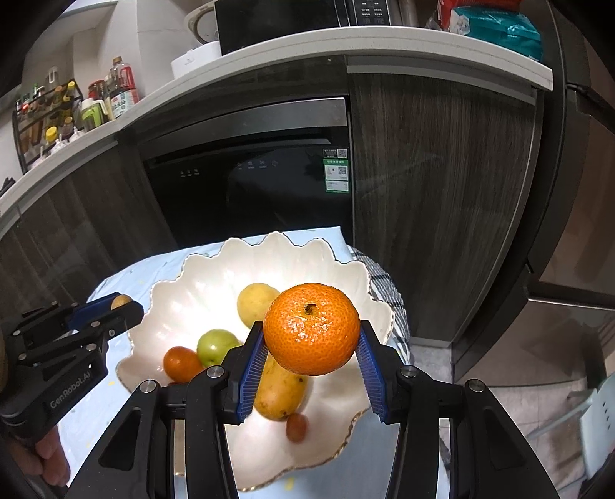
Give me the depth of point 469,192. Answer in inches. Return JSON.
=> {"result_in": 12.9}
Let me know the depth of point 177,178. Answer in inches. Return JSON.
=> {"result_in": 20.4}
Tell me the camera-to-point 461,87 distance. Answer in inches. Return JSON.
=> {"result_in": 8.6}
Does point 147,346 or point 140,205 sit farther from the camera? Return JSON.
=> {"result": "point 140,205"}
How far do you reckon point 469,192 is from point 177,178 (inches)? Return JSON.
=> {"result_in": 25.9}
